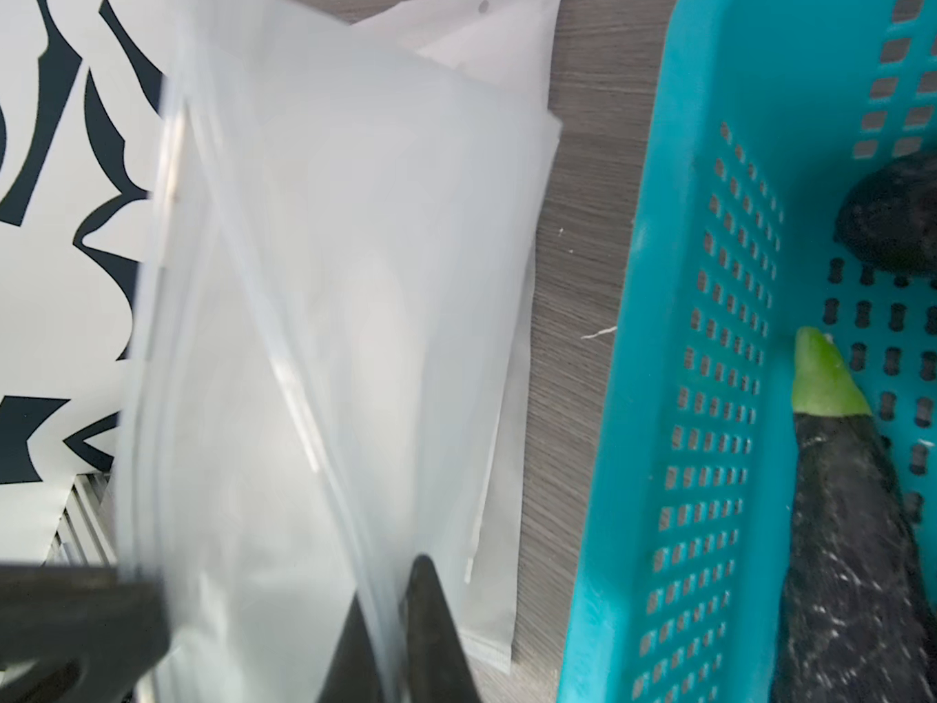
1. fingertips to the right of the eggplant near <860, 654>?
No.
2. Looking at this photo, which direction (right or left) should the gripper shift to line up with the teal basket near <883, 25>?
right
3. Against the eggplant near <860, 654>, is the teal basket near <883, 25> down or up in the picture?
up
